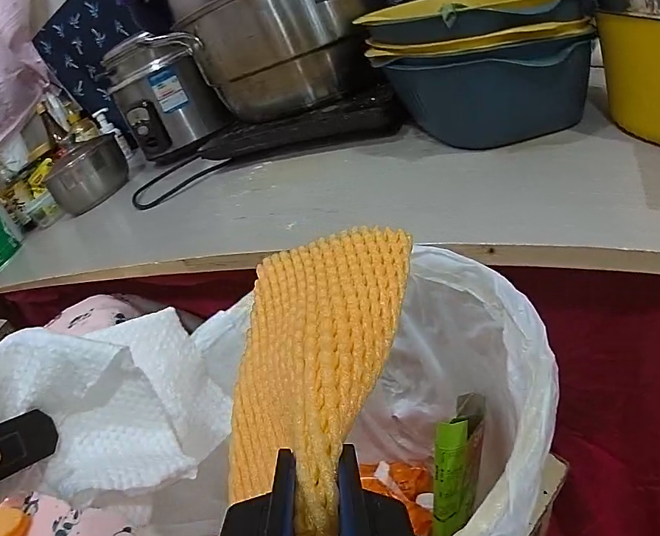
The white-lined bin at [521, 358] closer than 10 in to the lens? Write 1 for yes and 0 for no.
1
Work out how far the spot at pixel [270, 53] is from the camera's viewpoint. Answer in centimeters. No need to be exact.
50 cm.
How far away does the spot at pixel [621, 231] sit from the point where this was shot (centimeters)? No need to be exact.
25 cm.
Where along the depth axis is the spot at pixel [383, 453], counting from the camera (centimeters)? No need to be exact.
42 cm.
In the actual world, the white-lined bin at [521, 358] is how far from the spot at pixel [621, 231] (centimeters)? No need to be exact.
12 cm.
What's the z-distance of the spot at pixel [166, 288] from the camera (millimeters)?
525 mm.
